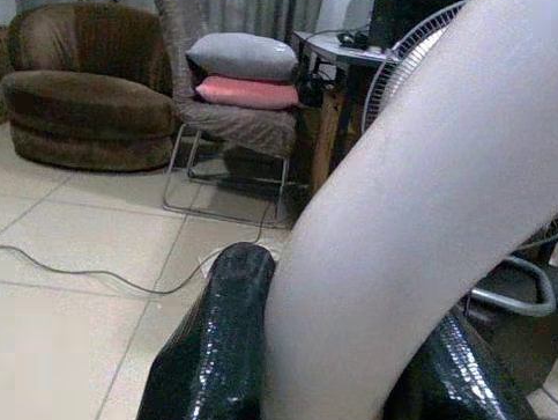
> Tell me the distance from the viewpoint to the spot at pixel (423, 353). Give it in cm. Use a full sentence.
Relative to the camera, the spot at pixel (423, 353) sits at a depth of 6.3 cm.
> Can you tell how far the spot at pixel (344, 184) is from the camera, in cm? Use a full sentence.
In camera coordinates, the spot at pixel (344, 184) has a depth of 6.3 cm.
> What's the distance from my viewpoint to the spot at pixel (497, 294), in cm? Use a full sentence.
The range from the camera to the spot at pixel (497, 294) is 83.4 cm.
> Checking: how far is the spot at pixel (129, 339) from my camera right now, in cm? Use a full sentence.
The camera is separated from the spot at pixel (129, 339) by 105.1 cm.
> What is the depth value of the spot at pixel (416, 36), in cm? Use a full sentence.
The spot at pixel (416, 36) has a depth from the camera of 83.8 cm.
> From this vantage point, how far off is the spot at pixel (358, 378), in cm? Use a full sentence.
Measured from the camera, the spot at pixel (358, 378) is 6.2 cm away.
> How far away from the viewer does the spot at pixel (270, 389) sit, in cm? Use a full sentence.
Seen from the camera, the spot at pixel (270, 389) lies at a depth of 6.9 cm.
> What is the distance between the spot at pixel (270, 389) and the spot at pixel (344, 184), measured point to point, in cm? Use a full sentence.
The straight-line distance between the spot at pixel (270, 389) and the spot at pixel (344, 184) is 3.2 cm.
